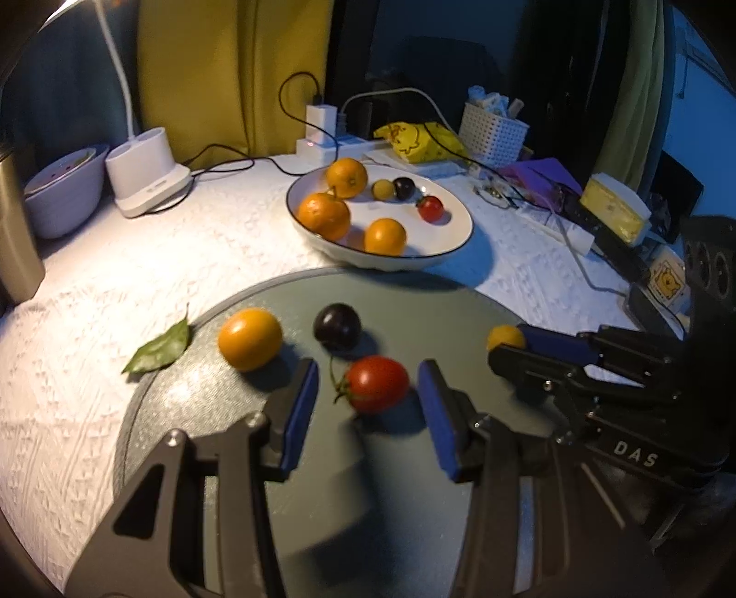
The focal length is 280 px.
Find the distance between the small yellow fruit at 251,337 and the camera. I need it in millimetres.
133 millimetres
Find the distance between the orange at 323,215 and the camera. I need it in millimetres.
206 millimetres
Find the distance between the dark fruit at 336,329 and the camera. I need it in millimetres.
155 millimetres
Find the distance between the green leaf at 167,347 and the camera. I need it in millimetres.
143 millimetres
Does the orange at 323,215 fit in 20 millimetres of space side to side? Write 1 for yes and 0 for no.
0
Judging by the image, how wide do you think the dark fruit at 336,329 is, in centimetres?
2.7 centimetres
